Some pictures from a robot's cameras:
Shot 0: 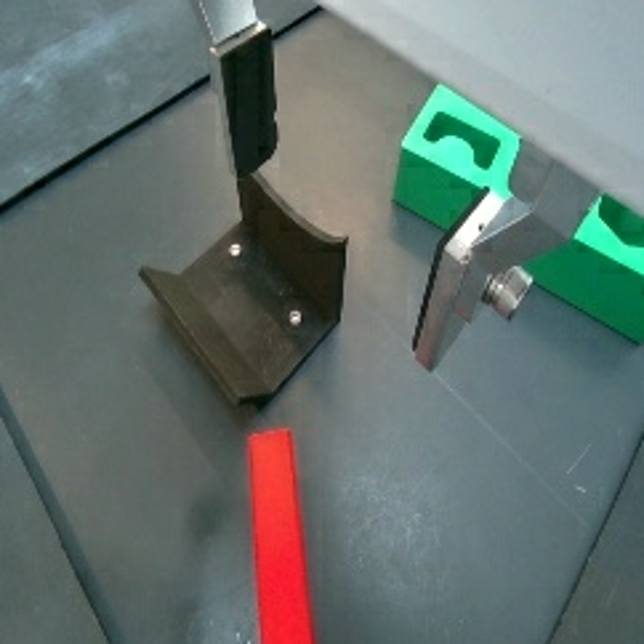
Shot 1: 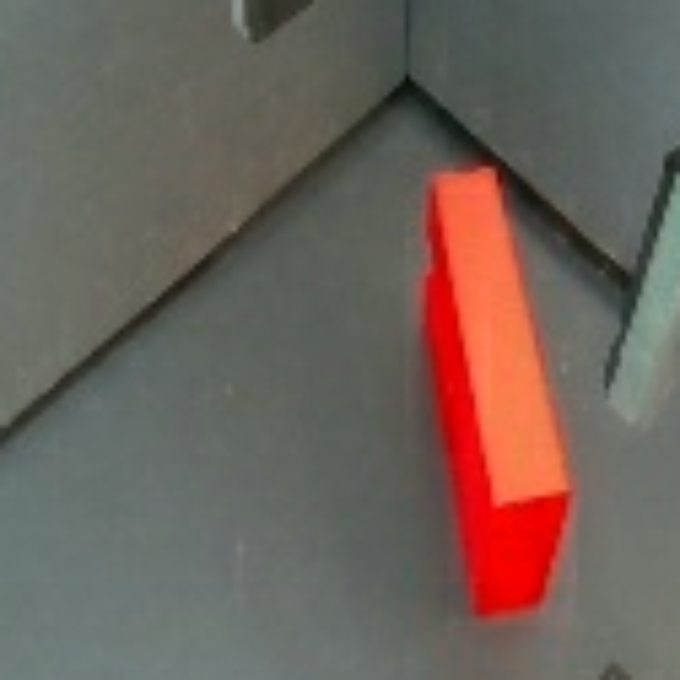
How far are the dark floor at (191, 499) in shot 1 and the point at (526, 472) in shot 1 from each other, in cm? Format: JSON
{"estimate_cm": 13.2}
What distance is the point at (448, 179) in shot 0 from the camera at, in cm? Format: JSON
{"estimate_cm": 35.8}
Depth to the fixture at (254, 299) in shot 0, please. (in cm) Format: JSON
{"estimate_cm": 34.3}
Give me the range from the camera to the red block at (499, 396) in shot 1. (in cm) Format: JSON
{"estimate_cm": 25.8}
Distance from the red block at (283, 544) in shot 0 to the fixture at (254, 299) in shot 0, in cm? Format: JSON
{"estimate_cm": 17.0}
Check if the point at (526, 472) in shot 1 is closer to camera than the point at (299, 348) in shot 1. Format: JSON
{"estimate": true}
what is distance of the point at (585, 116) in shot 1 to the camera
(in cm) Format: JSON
{"estimate_cm": 35.7}
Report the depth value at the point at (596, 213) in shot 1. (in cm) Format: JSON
{"estimate_cm": 35.4}
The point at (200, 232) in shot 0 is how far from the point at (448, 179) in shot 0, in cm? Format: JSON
{"estimate_cm": 22.5}
